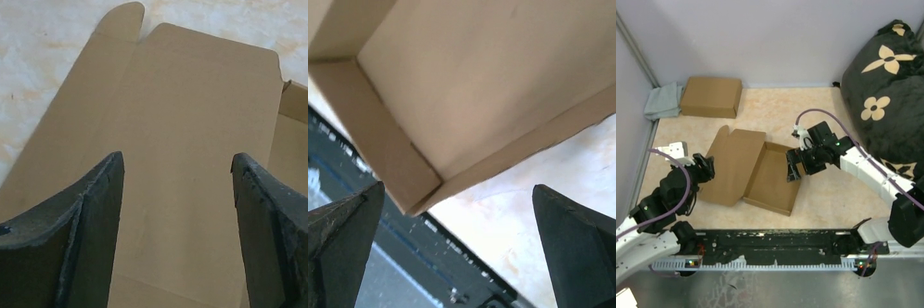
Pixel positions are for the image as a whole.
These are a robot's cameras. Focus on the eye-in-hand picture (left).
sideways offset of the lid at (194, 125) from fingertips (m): right by 0.012
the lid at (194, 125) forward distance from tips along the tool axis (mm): 158
